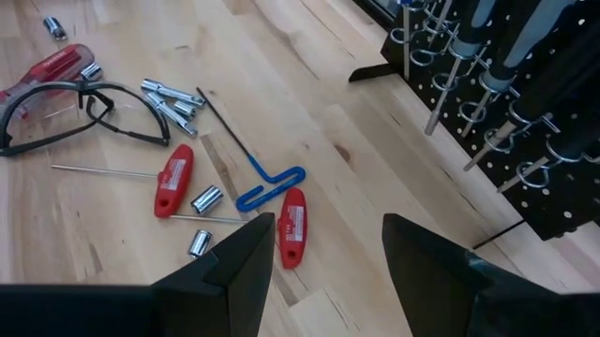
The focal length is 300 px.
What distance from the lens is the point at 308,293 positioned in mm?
254

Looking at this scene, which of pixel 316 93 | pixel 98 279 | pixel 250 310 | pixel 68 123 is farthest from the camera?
pixel 316 93

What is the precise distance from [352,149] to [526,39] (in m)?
0.184

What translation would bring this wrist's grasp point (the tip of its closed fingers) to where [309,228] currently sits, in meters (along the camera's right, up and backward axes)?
(-0.002, -0.037, -0.178)

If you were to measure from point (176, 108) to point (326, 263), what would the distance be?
0.228 meters

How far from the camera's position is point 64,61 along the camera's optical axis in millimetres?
324

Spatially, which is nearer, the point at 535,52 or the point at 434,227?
the point at 535,52

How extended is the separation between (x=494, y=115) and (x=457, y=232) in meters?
0.124

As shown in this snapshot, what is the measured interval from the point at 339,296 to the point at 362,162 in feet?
0.487

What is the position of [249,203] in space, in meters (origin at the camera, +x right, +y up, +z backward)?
(-0.049, -0.032, -0.288)

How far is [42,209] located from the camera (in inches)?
10.07

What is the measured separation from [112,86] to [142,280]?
0.622 feet

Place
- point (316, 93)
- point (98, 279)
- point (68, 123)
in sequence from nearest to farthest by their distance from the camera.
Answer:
point (98, 279) < point (68, 123) < point (316, 93)

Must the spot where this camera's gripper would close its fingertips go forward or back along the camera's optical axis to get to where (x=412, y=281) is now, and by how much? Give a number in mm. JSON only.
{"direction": "back", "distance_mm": 26}

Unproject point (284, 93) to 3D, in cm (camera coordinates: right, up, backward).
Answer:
(-2.1, 9.7, -38.4)

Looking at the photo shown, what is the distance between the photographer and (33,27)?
37.6 centimetres

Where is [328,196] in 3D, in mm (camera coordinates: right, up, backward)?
(28, -27, -310)

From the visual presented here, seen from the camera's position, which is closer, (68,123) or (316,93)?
(68,123)

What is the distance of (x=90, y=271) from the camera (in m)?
0.236

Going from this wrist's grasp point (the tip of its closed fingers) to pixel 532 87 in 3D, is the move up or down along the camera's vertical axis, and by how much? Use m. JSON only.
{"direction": "up", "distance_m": 0.082}

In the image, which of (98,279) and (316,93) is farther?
(316,93)

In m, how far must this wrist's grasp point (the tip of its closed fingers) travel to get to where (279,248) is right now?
0.165

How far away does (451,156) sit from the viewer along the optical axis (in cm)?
37.1

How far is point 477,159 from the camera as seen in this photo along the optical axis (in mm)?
309

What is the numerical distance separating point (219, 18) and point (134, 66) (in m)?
0.155

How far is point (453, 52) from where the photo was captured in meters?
0.286

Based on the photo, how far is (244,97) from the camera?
367 millimetres
